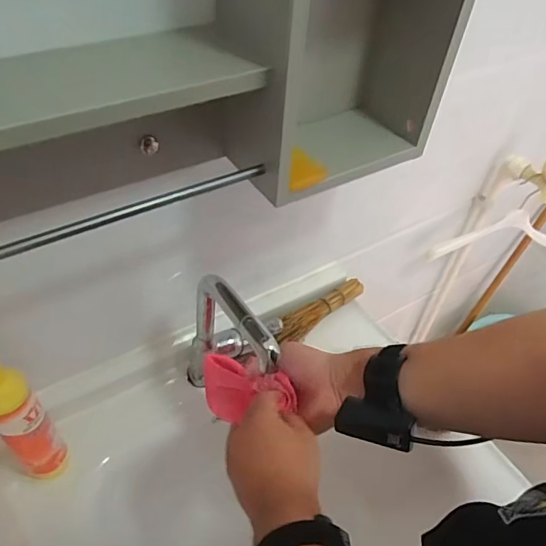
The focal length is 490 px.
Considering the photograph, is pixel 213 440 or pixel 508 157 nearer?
pixel 213 440

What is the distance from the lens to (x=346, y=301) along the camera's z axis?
0.871 metres

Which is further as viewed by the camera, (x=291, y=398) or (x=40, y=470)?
(x=40, y=470)

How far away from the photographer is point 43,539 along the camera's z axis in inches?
23.53

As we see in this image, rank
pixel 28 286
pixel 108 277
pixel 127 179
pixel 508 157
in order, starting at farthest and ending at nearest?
1. pixel 508 157
2. pixel 108 277
3. pixel 28 286
4. pixel 127 179

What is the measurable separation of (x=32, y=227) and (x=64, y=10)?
0.192 m

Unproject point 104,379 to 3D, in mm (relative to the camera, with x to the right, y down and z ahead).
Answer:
(-243, 155, 703)

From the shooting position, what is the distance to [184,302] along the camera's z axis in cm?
74.3

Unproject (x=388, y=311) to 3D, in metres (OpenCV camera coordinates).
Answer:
(0.300, 0.104, 1.265)

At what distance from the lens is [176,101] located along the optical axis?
410 mm

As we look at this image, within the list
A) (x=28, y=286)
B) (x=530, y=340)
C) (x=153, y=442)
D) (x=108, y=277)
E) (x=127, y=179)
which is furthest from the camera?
(x=153, y=442)

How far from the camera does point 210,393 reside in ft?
2.087

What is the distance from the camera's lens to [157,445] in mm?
715

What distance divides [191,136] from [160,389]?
1.267 feet

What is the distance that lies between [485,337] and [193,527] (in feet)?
1.666

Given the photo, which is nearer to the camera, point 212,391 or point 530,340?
point 530,340

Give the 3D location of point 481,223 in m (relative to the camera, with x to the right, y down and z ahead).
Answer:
(0.441, -0.100, 1.044)

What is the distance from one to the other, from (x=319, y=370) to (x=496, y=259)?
1.091 m

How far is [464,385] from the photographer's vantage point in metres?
0.400

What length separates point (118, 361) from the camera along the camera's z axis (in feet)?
2.348

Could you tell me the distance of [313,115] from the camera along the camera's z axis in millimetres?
627

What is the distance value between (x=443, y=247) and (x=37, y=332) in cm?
77.8

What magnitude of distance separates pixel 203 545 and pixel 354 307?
0.465 metres
